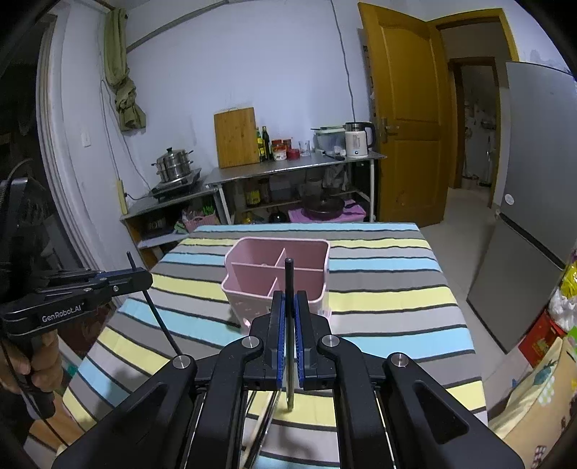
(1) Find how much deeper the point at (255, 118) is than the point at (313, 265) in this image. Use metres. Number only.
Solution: 1.15
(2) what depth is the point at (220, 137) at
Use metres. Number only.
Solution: 1.49
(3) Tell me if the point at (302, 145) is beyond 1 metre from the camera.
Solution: Yes
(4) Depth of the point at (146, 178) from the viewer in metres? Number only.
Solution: 1.52
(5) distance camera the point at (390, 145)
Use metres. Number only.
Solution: 1.38
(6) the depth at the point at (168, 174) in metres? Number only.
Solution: 1.27
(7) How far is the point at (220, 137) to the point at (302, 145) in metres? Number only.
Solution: 0.62
